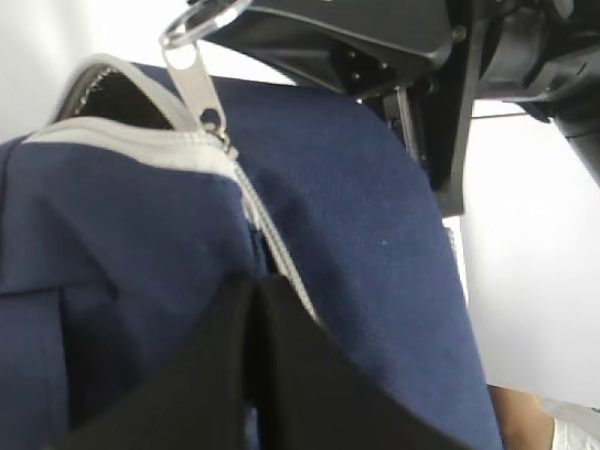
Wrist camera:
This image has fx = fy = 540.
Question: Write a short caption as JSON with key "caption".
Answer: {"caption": "A black gripper at the zipper of a navy blue fabric item"}

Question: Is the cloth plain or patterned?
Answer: Plain, no print

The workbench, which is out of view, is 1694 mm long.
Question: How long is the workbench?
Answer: The workbench is 1694 mm long.

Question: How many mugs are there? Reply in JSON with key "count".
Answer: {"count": 0}

